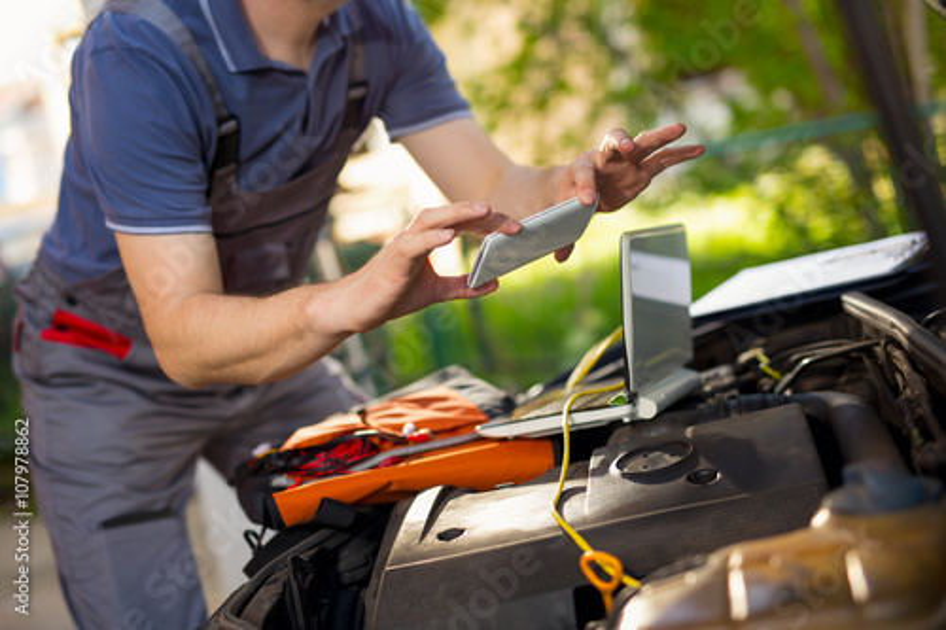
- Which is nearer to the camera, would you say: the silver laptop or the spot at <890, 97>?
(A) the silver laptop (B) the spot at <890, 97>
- (B)
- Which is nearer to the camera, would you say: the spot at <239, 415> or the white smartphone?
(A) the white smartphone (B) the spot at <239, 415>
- (A)
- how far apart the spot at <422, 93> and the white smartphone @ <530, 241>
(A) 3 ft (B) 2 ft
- (B)
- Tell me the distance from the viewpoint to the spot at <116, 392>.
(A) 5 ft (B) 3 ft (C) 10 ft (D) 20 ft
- (A)
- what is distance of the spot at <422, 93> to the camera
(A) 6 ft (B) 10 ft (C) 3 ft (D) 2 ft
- (A)
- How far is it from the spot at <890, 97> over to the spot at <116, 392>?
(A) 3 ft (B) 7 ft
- (A)
